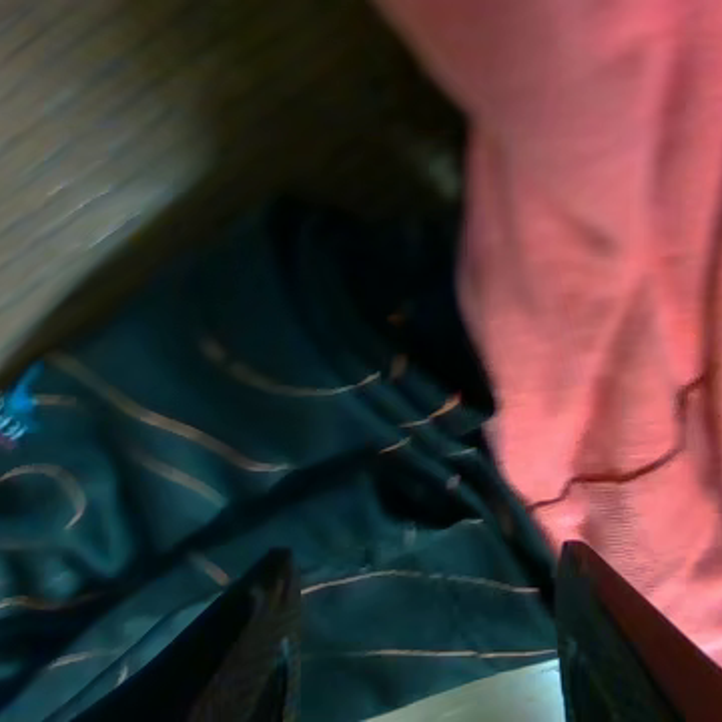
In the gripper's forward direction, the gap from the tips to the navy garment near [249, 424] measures 4.0 centimeters.
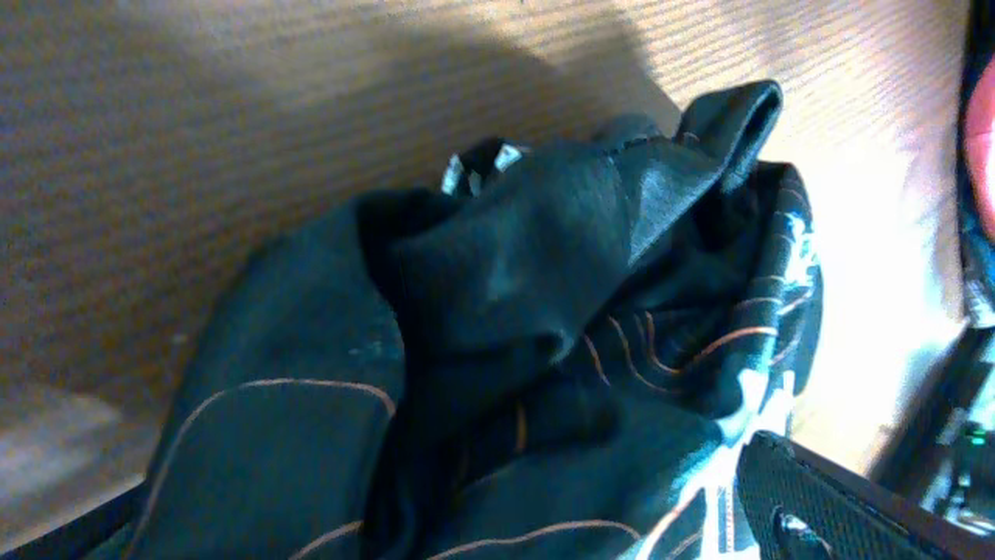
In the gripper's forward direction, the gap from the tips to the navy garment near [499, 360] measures 0.8 centimeters.
